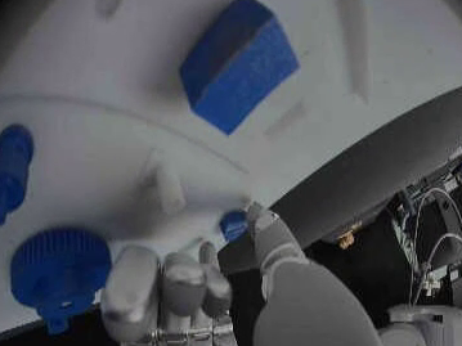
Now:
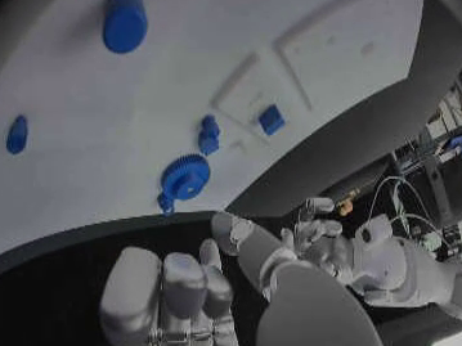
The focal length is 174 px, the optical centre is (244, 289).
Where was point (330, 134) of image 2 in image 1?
[362, 157]
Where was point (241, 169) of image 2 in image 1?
[195, 227]
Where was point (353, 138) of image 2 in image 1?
[386, 166]
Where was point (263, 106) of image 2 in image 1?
[189, 14]
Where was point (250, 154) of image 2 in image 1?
[206, 199]
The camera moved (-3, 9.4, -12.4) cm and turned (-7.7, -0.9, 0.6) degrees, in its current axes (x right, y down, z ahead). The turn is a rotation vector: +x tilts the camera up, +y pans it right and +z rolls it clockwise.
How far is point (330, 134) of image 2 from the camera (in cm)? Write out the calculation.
In image 1: (362, 157)
Lens distortion: too large to triangulate
Estimated depth ≈ 24.0 cm
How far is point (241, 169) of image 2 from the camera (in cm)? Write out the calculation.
In image 1: (195, 227)
Lens distortion: too large to triangulate
Estimated depth ≈ 24.4 cm
